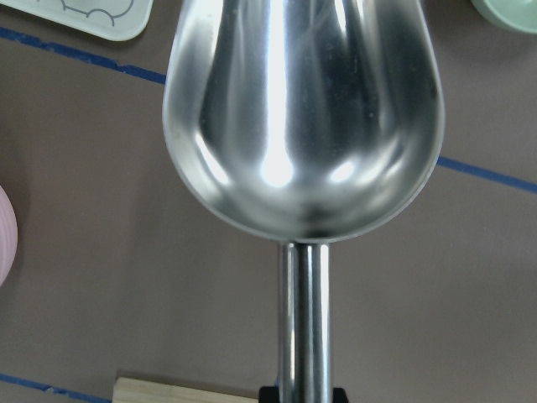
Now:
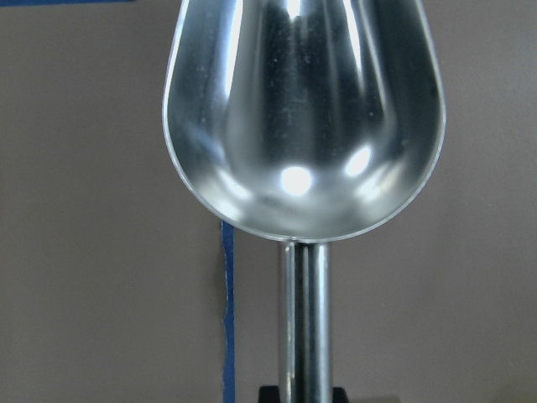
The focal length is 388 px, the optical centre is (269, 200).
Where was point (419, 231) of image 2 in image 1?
[428, 325]
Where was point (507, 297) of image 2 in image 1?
[464, 376]
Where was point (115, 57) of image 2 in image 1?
hidden
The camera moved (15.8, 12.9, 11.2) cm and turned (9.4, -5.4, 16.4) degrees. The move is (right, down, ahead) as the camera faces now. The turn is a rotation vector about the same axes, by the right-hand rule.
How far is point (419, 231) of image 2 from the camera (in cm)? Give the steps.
Match in image 1: (428, 325)
Lens distortion: small
Without the rotation = (428, 325) rotated by (-9.4, 5.4, -16.4) degrees = (526, 344)
Disparity in y = 344 - 231 = 113 px
Pixels from centre = 344 - 200 = 144 px
Depth = (focal length × move down - pixels from centre × move ahead) / disparity = (388 × 12.9 - 144 × 11.2) / 113 = (5005.2 - 1612.8) / 113 = 3392.4 / 113 = 30.0 cm
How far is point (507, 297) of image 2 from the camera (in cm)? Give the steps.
Match in image 1: (464, 376)
Lens distortion: small
Without the rotation = (464, 376) rotated by (-9.4, 5.4, -16.4) degrees = (590, 393)
Disparity in y = 393 - 297 = 96 px
Pixels from centre = 393 - 200 = 193 px
Depth = (focal length × move down - pixels from centre × move ahead) / disparity = (388 × 12.9 - 193 × 11.2) / 96 = (5005.2 - 2161.6) / 96 = 2843.6 / 96 = 29.6 cm
